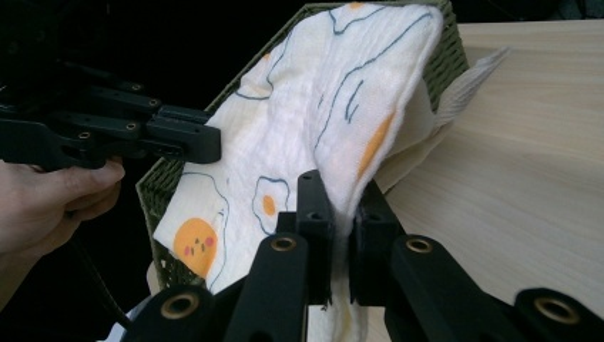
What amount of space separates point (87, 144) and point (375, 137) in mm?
148

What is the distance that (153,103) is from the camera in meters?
0.192

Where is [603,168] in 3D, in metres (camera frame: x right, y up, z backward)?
(0.242, 0.002, -0.247)

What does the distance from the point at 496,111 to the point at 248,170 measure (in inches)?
11.59

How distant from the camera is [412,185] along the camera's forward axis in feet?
1.106

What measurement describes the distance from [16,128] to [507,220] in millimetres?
346

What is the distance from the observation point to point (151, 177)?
0.457m

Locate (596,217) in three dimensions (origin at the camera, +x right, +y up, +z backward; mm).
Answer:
(222, -35, -232)

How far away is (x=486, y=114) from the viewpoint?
1.101ft

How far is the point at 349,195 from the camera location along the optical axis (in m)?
0.080

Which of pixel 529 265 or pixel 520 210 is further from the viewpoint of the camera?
pixel 520 210

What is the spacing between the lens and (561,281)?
0.728ft

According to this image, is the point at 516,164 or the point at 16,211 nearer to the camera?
the point at 16,211

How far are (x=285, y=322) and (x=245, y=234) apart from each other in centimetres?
11.8

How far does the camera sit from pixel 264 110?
0.565 feet

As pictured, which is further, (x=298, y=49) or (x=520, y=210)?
(x=520, y=210)

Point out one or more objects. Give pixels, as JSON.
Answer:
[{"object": "cloth", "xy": [314, 134]}]

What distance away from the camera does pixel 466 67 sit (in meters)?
0.336
